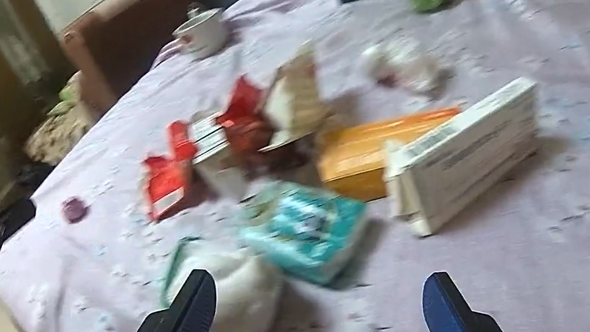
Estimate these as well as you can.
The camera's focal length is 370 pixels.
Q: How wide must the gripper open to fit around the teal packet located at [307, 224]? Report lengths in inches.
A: 2.2 in
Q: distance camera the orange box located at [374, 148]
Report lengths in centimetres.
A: The depth is 25.1 cm.
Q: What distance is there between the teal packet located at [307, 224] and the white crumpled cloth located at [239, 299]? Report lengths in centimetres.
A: Around 6.4 cm.
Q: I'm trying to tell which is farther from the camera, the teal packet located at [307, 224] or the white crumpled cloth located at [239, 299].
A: Probably the teal packet.
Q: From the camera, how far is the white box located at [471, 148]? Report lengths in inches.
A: 7.4 in from the camera.
